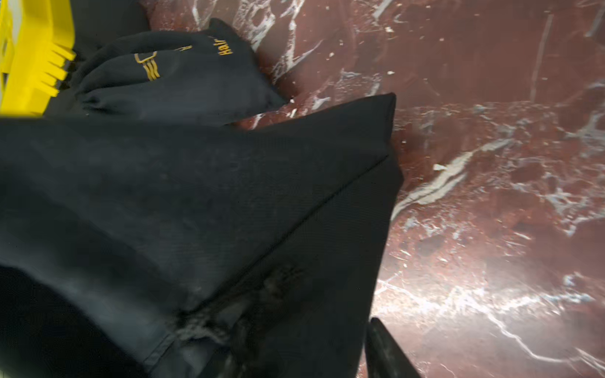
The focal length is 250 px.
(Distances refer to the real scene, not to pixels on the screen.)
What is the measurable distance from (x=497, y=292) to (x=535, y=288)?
2.5cm

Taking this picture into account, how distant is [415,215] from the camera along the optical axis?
24.3 centimetres

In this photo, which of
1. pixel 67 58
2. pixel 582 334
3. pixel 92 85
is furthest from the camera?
pixel 67 58

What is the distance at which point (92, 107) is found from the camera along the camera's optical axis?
0.929 feet

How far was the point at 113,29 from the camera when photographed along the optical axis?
0.44 metres

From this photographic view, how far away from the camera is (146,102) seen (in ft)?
0.89

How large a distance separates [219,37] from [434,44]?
243mm

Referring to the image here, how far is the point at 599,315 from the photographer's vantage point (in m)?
0.17

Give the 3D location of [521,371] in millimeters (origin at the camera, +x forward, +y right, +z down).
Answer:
(201, 181, 140)

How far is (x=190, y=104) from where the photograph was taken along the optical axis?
0.28 m

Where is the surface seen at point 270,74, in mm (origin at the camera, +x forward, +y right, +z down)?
(340, -43, -147)

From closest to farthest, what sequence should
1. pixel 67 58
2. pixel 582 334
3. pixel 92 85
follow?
1. pixel 582 334
2. pixel 92 85
3. pixel 67 58

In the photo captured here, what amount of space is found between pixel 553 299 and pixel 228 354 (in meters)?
0.25

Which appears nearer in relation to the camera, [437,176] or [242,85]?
[437,176]

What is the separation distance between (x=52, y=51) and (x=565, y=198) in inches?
25.61

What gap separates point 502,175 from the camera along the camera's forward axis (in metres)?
0.20

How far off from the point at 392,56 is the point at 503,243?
0.19 m

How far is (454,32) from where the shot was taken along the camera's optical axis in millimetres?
220

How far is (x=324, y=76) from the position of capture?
29.4 centimetres

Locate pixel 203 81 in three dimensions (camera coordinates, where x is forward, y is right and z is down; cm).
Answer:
(27.1, -10.7, -10.9)

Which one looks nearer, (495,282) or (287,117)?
(495,282)

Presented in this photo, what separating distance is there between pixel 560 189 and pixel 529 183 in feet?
0.06

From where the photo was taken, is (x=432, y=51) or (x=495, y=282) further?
(x=432, y=51)
